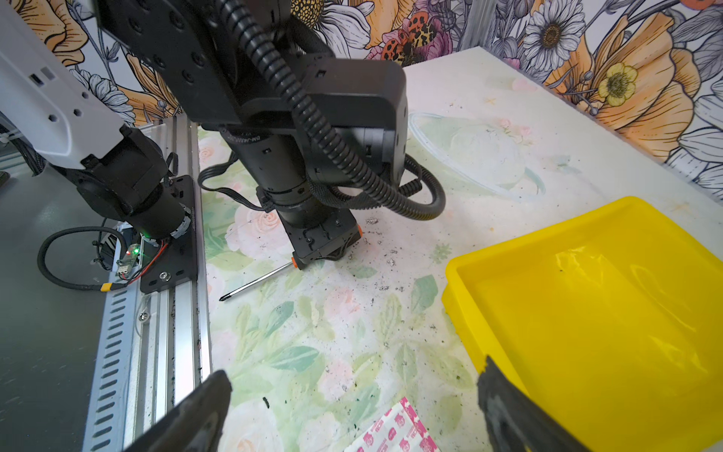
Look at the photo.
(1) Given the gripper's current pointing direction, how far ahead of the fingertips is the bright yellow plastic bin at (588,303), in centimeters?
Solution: Estimated 16.3 cm.
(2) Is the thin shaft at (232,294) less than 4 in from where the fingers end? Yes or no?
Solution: no
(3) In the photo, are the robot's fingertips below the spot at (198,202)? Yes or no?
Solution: Yes.
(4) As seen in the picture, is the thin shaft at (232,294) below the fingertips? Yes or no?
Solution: No.
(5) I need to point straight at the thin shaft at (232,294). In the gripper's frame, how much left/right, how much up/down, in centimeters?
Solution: You'd move 15.6 cm to the left and 12.1 cm down.
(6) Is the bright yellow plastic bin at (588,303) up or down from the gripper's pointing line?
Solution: Move down.
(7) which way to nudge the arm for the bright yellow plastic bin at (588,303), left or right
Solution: Right, as far as I can tell.
